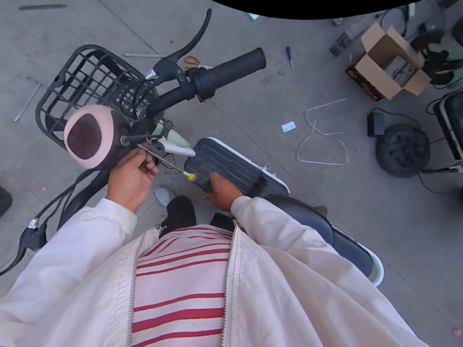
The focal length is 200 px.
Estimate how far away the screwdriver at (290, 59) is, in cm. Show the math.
Opposite edges: (287, 46), (292, 70)
Real size across the view ≈ 17.5 cm
Size in pixels = √((292 - 287)² + (70 - 46)²) = 25 px
Distance = focal length · real size / size in pixels = 200 · 17.5 / 25 = 140.0 cm
